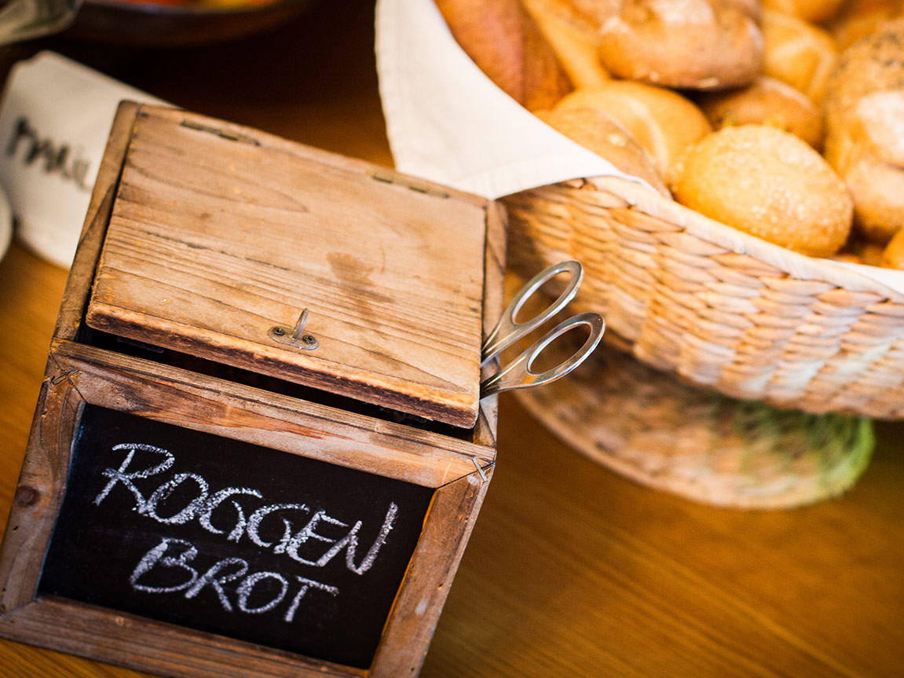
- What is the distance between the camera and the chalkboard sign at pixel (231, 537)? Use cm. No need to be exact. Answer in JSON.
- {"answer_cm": 48}
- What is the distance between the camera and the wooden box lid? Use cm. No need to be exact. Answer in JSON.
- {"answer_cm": 49}
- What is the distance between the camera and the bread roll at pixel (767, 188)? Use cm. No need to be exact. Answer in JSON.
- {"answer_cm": 61}
